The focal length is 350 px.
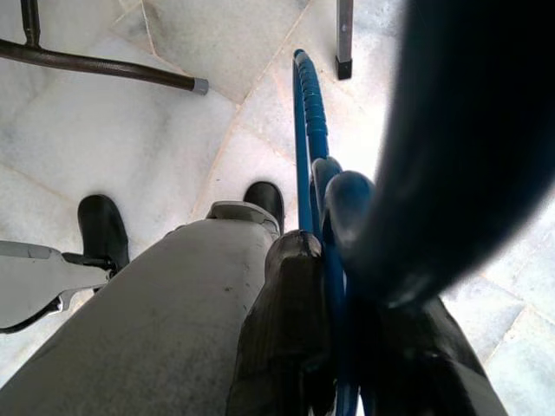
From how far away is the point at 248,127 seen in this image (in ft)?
1.957

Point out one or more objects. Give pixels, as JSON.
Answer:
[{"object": "thin blue hanger", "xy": [306, 139]}]

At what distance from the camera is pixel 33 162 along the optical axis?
611 millimetres

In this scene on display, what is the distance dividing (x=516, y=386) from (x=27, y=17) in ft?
3.262

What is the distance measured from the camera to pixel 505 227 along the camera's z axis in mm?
61

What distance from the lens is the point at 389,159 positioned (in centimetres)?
6.9

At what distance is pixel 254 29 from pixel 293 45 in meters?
0.069

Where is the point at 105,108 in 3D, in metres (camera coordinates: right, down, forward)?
(-0.295, -0.164, 0.594)

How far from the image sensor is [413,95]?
0.061 meters

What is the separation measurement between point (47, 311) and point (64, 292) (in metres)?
0.027

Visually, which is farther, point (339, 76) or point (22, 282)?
point (339, 76)

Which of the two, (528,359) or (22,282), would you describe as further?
(528,359)

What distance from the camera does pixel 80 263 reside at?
467mm

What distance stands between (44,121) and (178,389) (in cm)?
66.9

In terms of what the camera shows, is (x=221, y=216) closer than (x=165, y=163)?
Yes

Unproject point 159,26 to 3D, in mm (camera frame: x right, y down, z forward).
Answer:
(-196, -294, 574)

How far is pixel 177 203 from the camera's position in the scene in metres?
0.613

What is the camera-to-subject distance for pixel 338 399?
0.231 ft
